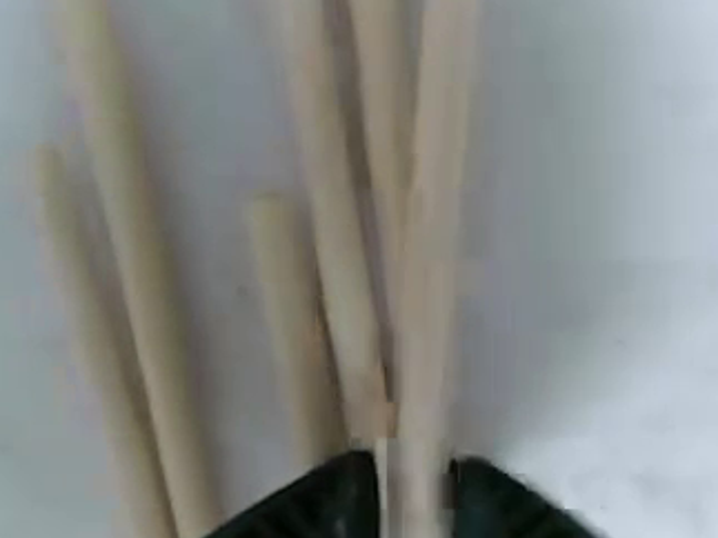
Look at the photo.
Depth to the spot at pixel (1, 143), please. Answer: 122 mm.
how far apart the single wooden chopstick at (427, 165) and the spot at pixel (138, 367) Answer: 44 mm.
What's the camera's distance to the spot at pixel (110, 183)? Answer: 122 mm.
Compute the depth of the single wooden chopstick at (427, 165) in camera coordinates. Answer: 120 mm.
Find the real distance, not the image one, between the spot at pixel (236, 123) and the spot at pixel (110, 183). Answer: 16 mm.
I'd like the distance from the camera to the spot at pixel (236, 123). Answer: 121 mm.
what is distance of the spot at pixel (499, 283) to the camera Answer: 122 mm.
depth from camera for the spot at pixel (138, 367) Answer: 128 mm.
